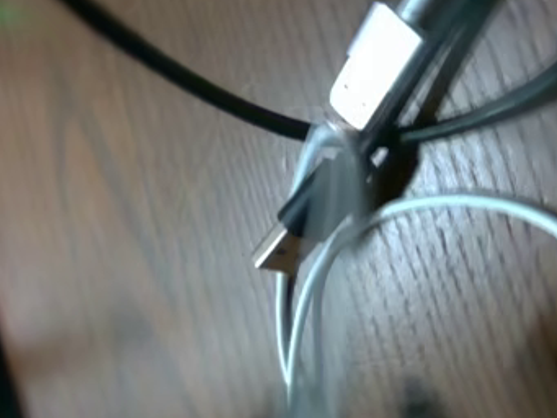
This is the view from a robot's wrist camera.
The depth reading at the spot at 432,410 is 4.8 inches.
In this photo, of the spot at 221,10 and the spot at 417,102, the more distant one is the spot at 221,10.
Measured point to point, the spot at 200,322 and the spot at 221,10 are 4.0 inches apart.
